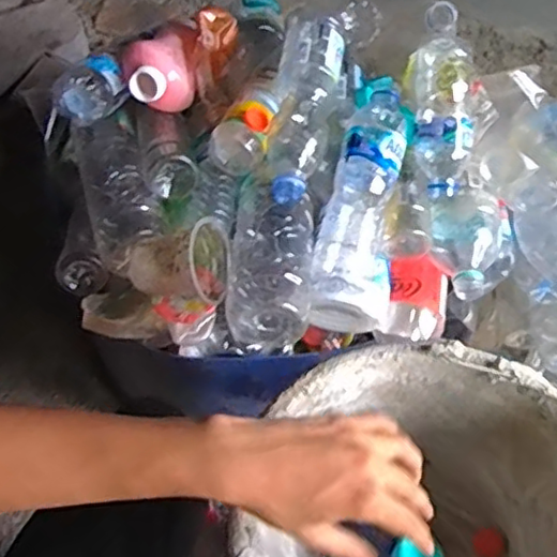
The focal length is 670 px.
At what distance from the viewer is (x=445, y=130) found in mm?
689

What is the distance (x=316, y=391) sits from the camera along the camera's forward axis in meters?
0.541

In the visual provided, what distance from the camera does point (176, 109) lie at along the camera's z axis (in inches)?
31.81

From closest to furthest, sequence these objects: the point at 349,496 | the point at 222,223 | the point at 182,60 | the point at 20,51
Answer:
the point at 349,496 < the point at 222,223 < the point at 182,60 < the point at 20,51

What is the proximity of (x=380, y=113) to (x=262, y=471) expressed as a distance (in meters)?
0.410

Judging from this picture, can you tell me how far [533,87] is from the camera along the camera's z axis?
0.745 m

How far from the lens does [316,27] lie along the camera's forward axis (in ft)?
2.359

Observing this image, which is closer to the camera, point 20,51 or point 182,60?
point 182,60

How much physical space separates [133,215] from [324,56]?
26.9 cm

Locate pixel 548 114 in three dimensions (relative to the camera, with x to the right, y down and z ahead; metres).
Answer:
(0.309, -0.188, 0.768)

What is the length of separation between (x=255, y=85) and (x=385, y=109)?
0.507 feet

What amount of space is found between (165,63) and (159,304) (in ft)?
0.959

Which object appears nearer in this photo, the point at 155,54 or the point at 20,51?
the point at 155,54

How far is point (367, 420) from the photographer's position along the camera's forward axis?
470 millimetres

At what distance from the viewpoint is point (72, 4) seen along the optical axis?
1.688 meters

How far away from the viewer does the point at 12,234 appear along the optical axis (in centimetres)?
129.3

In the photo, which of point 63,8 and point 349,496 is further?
point 63,8

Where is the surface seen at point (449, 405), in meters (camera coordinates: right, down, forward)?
(0.146, 0.109, 0.582)

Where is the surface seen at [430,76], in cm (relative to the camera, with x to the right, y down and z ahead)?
(16.5, -22.0, 73.1)

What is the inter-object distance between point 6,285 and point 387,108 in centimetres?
84.6

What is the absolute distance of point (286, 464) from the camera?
16.46 inches

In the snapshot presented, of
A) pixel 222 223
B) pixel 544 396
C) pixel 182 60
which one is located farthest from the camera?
pixel 182 60

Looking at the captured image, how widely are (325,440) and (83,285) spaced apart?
1.396 feet
